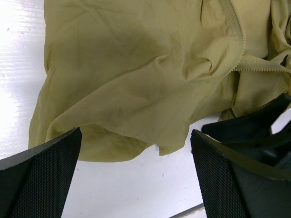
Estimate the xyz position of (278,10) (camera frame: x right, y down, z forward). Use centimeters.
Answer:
(22.4, -16.6, 32.8)

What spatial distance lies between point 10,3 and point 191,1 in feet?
0.641

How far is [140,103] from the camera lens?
0.219 m

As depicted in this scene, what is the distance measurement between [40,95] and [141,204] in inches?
9.97

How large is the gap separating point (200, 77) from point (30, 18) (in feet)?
0.657

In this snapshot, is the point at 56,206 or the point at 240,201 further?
the point at 56,206

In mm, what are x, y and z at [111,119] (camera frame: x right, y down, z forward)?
(-36, 11, 205)

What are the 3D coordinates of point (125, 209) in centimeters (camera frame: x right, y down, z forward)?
(-3.3, 17.1, 32.9)

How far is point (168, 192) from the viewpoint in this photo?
36.4cm

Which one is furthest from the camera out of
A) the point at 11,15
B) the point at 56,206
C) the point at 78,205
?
the point at 78,205

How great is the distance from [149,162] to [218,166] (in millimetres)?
233

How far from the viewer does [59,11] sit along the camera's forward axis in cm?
18.5

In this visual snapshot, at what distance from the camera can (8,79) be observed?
0.193m

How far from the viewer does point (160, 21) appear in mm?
223

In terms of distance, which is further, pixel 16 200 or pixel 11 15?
pixel 11 15

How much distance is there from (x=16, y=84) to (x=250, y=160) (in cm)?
21.7

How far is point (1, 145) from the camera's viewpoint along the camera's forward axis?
0.690 ft

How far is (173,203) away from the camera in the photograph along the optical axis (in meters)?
0.381

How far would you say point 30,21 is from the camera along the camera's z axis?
186 mm

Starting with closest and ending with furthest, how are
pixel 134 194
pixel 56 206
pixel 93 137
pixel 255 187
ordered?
pixel 255 187, pixel 56 206, pixel 93 137, pixel 134 194

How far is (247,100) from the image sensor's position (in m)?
0.311

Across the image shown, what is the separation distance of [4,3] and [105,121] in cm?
14.1

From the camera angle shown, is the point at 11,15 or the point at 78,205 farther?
the point at 78,205
